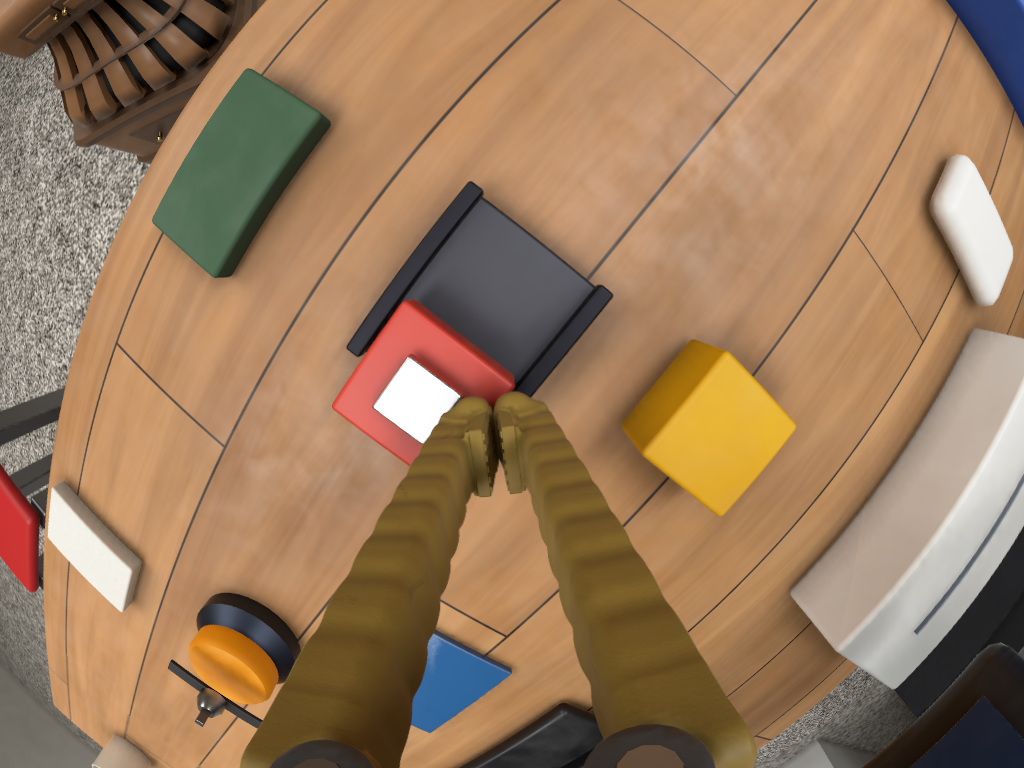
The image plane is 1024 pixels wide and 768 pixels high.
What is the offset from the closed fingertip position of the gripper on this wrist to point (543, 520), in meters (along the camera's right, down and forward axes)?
(0.018, 0.018, -0.087)

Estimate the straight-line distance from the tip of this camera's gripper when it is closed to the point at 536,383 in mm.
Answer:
52

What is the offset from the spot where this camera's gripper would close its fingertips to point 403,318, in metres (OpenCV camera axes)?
(-0.049, -0.061, 0.003)

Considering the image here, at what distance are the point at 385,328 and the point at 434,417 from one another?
0.05 meters

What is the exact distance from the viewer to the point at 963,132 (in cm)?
25.2

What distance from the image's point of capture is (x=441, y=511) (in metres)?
0.14

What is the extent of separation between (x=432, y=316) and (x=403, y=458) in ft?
0.27

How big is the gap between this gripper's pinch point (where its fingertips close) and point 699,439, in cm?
12.1

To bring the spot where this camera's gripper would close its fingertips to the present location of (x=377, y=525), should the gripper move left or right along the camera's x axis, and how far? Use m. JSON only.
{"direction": "left", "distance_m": 0.031}

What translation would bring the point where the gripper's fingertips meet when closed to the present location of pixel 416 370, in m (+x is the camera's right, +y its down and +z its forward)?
(-0.041, -0.033, -0.001)

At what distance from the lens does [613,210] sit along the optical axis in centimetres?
27.6

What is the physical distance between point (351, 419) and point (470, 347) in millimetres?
79

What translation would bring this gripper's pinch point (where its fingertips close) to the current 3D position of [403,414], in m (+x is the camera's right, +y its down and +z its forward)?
(-0.049, -0.010, 0.004)

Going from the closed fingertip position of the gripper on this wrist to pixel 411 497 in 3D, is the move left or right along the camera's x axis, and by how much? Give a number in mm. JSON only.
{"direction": "left", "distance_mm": 25}

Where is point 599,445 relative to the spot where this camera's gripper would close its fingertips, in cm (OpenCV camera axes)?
(6.9, 1.6, 8.1)

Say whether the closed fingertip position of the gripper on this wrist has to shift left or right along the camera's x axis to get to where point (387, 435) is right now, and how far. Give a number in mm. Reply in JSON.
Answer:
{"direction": "left", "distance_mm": 62}

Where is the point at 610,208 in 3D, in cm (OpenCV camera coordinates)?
(6.4, -11.3, 27.6)

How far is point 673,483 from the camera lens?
1.057 feet

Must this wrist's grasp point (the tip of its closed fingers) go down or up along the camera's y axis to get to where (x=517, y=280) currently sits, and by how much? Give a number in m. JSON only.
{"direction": "up", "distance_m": 0.088}

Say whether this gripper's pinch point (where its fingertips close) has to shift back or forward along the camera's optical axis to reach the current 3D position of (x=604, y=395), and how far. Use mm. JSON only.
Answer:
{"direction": "forward", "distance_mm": 73}
